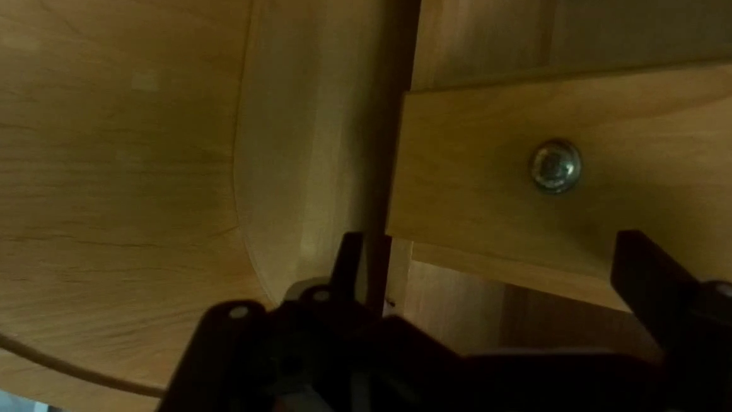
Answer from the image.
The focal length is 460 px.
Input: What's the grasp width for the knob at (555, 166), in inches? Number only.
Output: 0.7
